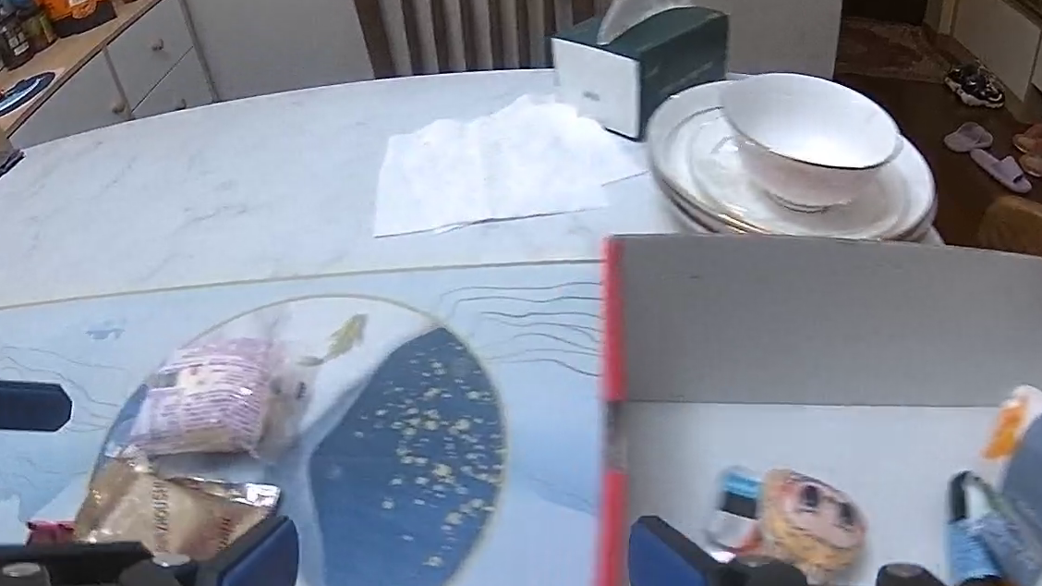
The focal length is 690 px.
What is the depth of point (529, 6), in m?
1.127
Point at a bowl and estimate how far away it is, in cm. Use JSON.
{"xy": [812, 142], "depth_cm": 39.4}
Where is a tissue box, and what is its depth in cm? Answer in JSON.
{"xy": [673, 50], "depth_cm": 49.4}
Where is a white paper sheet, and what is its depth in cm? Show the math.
Pixel: (529, 159)
Opposite edges: (380, 177), (629, 144)
Size in the image = √((629 - 380)² + (177 - 144)²) = 251 px
Real size ≈ 19.9 cm
Depth = focal length · real size / size in the image = 690 · 19.9 / 251 = 54.7 cm
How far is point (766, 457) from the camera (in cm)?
31.8
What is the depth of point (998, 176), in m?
1.596
